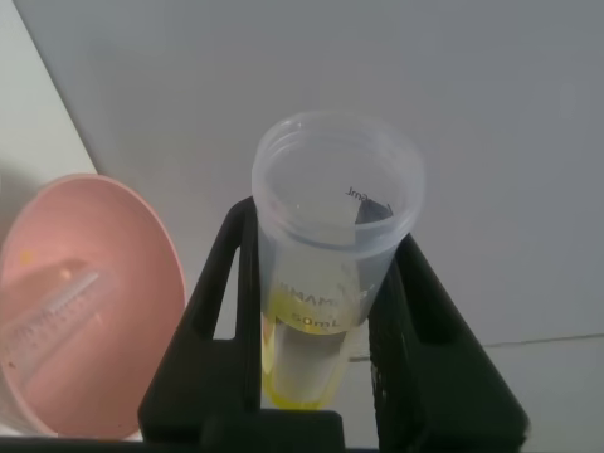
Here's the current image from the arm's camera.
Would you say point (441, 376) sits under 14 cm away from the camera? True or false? True
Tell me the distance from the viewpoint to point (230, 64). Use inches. 11 in
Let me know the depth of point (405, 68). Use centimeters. 28 cm
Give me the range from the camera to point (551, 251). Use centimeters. 33 cm
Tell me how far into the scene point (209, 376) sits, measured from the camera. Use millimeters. 69 mm
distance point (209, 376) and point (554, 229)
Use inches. 13 in
